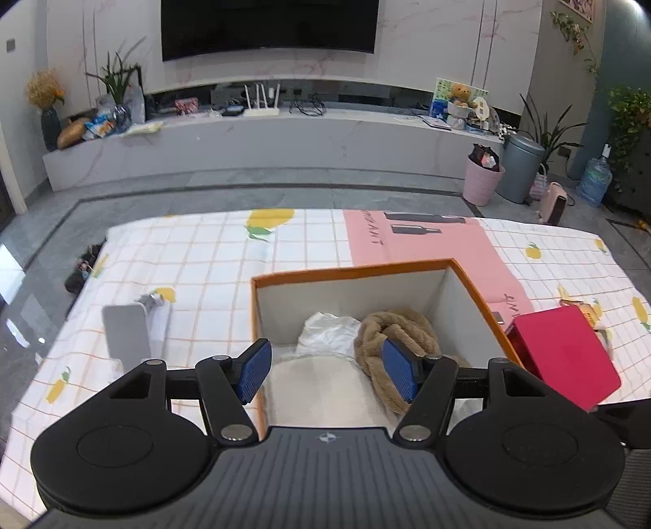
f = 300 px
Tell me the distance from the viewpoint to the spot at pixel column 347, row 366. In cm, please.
Estimated at 28 centimetres.

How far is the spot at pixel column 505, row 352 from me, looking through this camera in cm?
The depth is 23 centimetres.

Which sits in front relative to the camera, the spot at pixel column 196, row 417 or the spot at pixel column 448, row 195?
The spot at pixel column 196, row 417, I think.

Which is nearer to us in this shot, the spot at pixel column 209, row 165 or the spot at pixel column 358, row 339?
I'd say the spot at pixel column 358, row 339.

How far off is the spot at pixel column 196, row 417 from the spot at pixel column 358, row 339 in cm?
Close to 18 centimetres.

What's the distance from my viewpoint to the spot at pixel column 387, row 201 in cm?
140 centimetres or so.

